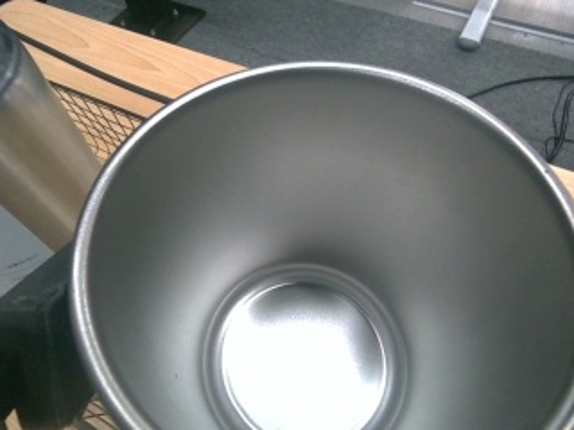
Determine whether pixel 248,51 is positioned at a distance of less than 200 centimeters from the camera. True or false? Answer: True.
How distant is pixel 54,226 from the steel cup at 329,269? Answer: Between the steel cup at 329,269 and pixel 54,226, the distance is 12.7 centimeters.
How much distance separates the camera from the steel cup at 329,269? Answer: The scene depth at the steel cup at 329,269 is 11.7 centimeters.
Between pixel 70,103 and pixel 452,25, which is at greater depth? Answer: Between pixel 70,103 and pixel 452,25, the one lying at greater depth is pixel 452,25.
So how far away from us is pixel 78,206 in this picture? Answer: Pixel 78,206 has a depth from the camera of 17.9 centimeters.
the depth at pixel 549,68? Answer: Pixel 549,68 sits 131.6 centimeters from the camera.
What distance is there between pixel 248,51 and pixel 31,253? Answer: The distance of pixel 248,51 from pixel 31,253 is about 137.8 centimeters.
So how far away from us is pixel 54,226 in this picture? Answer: The camera is separated from pixel 54,226 by 16.9 centimeters.
